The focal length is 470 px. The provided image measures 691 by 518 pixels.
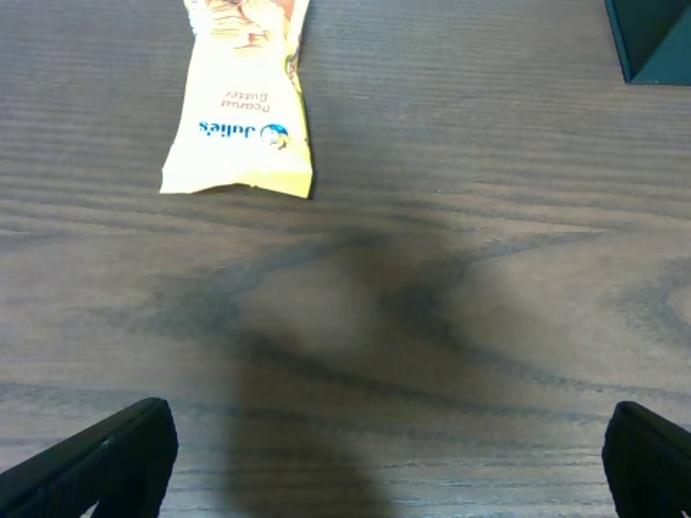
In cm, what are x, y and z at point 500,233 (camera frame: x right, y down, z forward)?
(7.3, -1.2, 21.6)

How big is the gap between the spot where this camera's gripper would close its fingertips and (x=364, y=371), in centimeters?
10.1

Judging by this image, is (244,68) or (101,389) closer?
(101,389)

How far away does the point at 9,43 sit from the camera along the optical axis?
0.844ft

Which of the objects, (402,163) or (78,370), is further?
(402,163)

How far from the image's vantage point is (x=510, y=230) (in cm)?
21.7

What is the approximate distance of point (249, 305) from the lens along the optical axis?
0.21 m

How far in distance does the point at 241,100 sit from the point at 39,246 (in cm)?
11.0

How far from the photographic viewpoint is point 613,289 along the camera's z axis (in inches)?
8.10

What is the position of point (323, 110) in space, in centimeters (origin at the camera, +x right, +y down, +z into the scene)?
(-1.1, -7.6, 24.1)

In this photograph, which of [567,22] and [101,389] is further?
[567,22]

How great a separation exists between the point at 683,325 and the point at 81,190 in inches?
11.16

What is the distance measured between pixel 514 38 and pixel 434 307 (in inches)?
6.62

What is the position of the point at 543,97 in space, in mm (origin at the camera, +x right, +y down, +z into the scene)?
(108, -88, 245)

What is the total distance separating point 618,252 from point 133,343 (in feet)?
0.73

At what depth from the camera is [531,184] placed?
225mm

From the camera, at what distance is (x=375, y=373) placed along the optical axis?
0.20 metres

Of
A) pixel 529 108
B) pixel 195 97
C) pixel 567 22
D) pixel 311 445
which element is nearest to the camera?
pixel 311 445

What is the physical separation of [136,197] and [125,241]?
22 mm

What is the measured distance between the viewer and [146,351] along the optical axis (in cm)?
19.9

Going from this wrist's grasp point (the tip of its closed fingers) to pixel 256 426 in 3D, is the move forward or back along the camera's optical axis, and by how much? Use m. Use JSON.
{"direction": "forward", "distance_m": 0.094}

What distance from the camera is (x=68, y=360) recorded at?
0.20m

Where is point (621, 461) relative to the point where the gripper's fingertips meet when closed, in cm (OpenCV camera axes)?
(4.5, 0.5, -1.0)

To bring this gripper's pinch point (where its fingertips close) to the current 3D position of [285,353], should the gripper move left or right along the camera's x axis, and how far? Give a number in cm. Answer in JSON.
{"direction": "left", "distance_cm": 3.2}

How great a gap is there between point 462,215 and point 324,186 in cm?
6.7

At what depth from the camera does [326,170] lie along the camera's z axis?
0.23 m

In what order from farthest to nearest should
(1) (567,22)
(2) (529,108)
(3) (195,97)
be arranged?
(1) (567,22) → (2) (529,108) → (3) (195,97)
